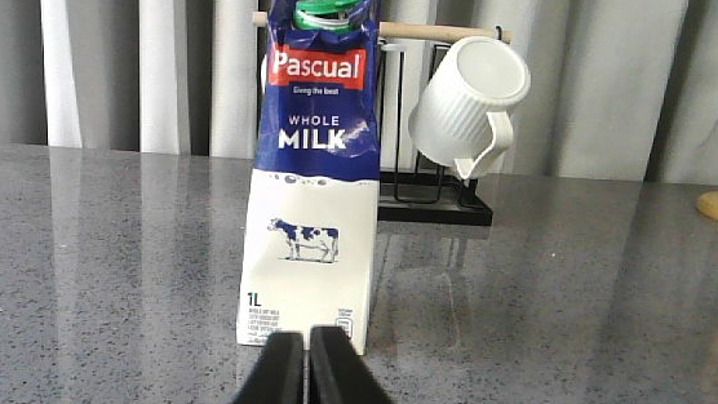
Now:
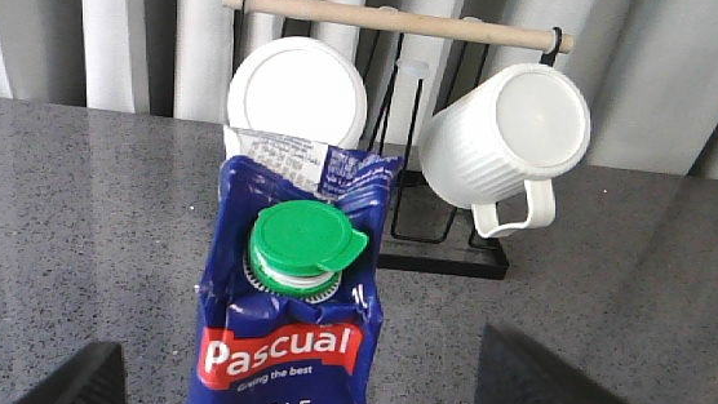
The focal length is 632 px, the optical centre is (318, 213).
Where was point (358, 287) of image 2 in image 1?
[360, 24]
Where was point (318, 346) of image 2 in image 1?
[340, 73]
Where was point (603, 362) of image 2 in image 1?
[577, 260]
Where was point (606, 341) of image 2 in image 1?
[579, 251]
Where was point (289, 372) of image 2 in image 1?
[324, 91]
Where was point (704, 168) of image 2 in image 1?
[657, 176]
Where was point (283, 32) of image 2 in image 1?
hidden
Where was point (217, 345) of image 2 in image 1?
[280, 54]
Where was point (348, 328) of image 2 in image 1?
[357, 54]
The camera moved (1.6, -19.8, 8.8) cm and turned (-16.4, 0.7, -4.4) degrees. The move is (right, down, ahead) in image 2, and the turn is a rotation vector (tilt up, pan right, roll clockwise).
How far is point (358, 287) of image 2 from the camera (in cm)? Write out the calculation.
In image 1: (360, 24)
Lens distortion: small
Corrected for the turn = (360, 24) rotated by (16.4, -0.7, 4.4) degrees = (382, -193)
Shift in y = -193 - 287 = -480 px
Pixels from centre = -193 - 213 = -406 px
Depth = (focal length · move down - pixels from centre · move ahead) / shift = (632 · (-19.8) - (-406) · 8.8) / (-480) = (-12513.6 - (-3572.8)) / (-480) = -8940.8 / (-480) = 18.6 cm
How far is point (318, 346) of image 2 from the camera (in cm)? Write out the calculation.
In image 1: (340, 73)
Lens distortion: small
Corrected for the turn = (340, 73) rotated by (16.4, -0.7, 4.4) degrees = (354, -133)
Shift in y = -133 - 346 = -479 px
Pixels from centre = -133 - 213 = -346 px
Depth = (focal length · move down - pixels from centre · move ahead) / shift = (632 · (-19.8) - (-346) · 8.8) / (-479) = (-12513.6 - (-3044.8)) / (-479) = -9468.8 / (-479) = 19.8 cm
